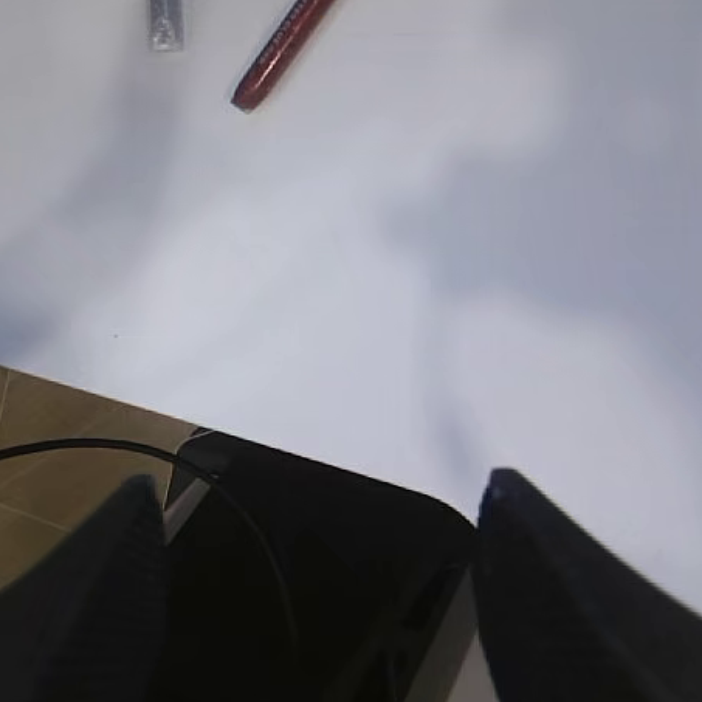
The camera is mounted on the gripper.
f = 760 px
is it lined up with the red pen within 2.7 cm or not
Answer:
no
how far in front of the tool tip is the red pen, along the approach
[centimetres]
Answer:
29.8
